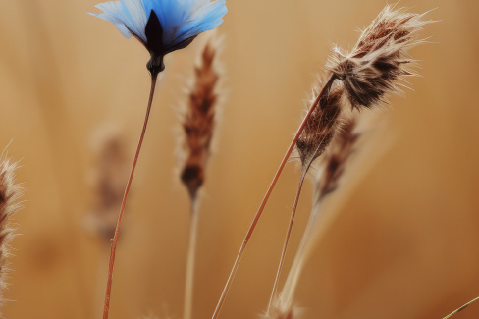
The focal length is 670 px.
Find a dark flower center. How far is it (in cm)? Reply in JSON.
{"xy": [154, 43], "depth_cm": 16.7}
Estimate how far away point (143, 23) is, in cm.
17.1
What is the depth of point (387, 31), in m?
0.163
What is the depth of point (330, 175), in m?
0.195
